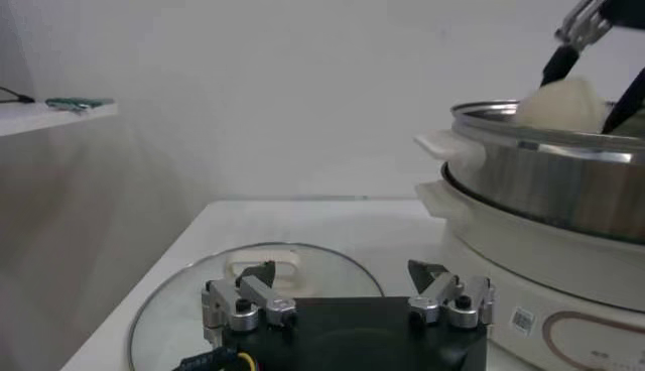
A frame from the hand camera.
The range from the camera to the surface at column 127, row 210 is 731mm.
The surface at column 467, row 88 sits 627mm from the camera.
The distance between the lens and the surface at column 369, row 164 is 683mm.
As far as I can tell, the steamer at column 544, row 171 is 248mm from the camera.
From where the picture was taken, the surface at column 176, row 235 is about 749mm away.
The estimated distance from the steamer at column 544, row 171 to the surface at column 369, row 164 is 443mm.
The Euclidean distance from the surface at column 10, row 189 to the surface at column 589, row 240 measures 1003mm.
From the lens, the surface at column 10, row 189 is about 718mm away.
